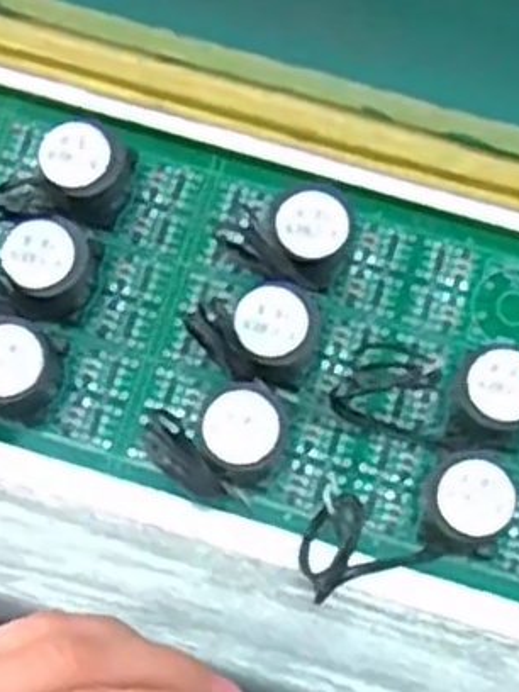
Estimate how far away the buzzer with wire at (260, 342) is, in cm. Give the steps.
Edges: (185, 326), (320, 326)
True span ~ 3.9 cm
Span in the image = 320 - 185 = 135 px
Focal length ~ 1170 px
Depth = focal length * true span / span in the image = 1170 * 3.9 / 135 = 33.8 cm
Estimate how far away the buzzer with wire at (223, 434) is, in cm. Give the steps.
Edges: (148, 457), (285, 412)
True span ~ 4.1 cm
Span in the image = sqrt((285 - 148)**2 + (457 - 412)**2) = 144 px
Depth = focal length * true span / span in the image = 1170 * 4.1 / 144 = 33.3 cm
